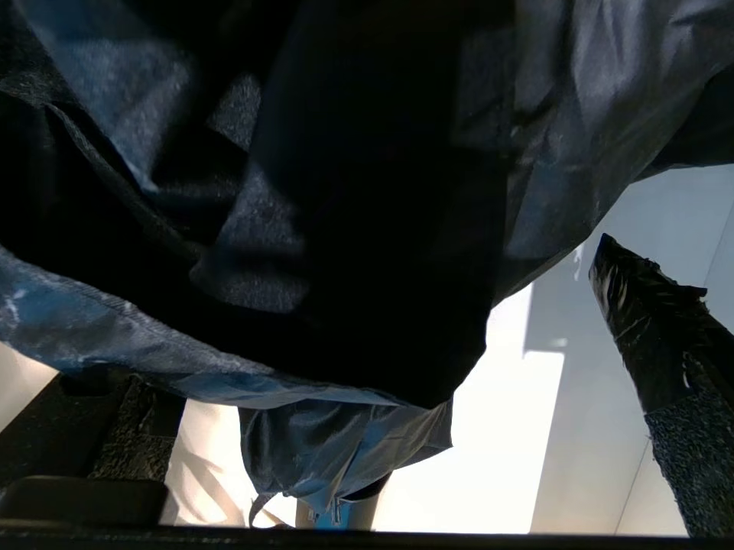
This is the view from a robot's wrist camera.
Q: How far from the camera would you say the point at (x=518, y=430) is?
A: Estimated at 21.8 centimeters.
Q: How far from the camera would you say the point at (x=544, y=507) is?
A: Estimated at 23.5 centimeters.
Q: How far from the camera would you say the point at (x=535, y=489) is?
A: Estimated at 23.0 centimeters.
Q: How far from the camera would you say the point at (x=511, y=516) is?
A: Estimated at 24.3 centimeters.
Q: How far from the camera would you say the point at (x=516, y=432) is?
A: Estimated at 21.9 centimeters.
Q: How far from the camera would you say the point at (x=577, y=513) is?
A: Estimated at 23.6 centimeters.
